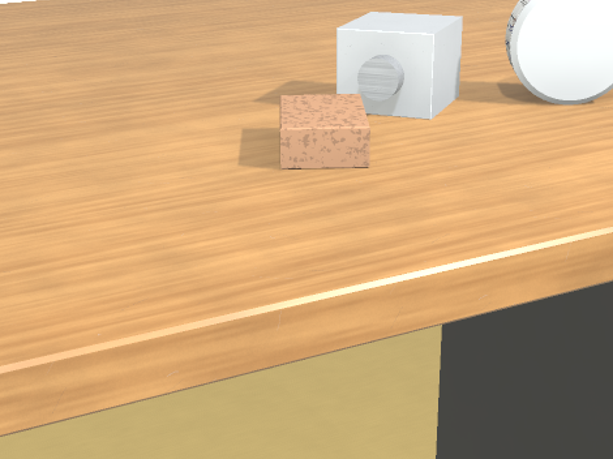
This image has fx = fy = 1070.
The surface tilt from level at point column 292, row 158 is 90°.
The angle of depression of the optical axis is 21°.
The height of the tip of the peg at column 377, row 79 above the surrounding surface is 1.3 cm.
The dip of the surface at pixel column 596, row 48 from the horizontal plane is 90°.
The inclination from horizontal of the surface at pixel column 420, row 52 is 90°.
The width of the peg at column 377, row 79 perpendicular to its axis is 2.8 cm.
